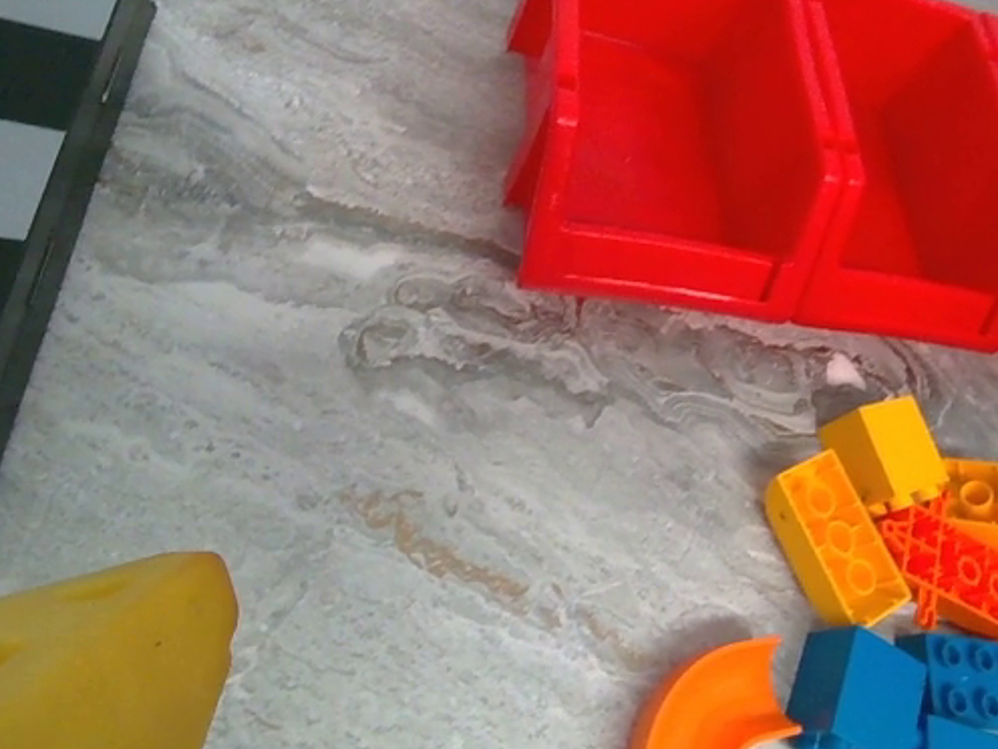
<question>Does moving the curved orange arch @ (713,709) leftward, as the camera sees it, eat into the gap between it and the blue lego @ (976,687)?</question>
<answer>No.</answer>
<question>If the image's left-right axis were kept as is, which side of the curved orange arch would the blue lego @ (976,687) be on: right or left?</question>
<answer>Right.</answer>
